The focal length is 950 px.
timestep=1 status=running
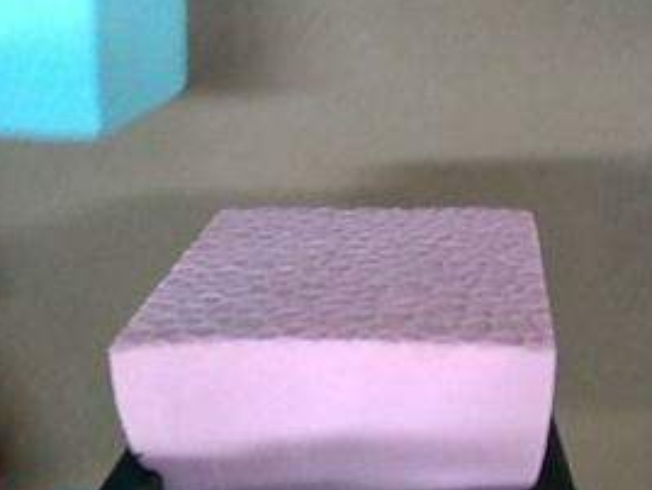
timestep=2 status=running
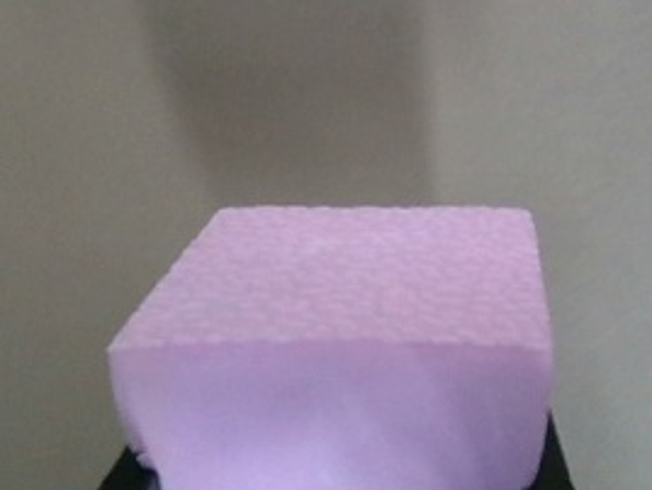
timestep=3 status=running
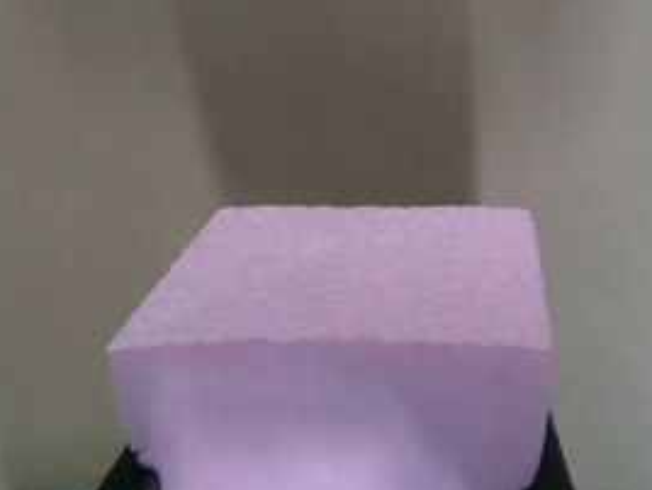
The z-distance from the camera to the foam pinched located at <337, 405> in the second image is 13 cm.
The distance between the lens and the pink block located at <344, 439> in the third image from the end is 13 cm.
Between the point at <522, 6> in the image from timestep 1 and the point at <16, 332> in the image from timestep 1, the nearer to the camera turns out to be the point at <522, 6> in the image from timestep 1.
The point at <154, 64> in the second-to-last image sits 27 cm from the camera.
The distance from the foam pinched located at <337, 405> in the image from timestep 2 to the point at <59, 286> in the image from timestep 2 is 19 cm.
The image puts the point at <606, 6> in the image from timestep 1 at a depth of 22 cm.
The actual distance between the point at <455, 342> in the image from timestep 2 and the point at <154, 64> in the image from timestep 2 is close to 17 cm.
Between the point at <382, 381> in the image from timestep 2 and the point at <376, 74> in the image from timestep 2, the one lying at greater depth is the point at <376, 74> in the image from timestep 2.
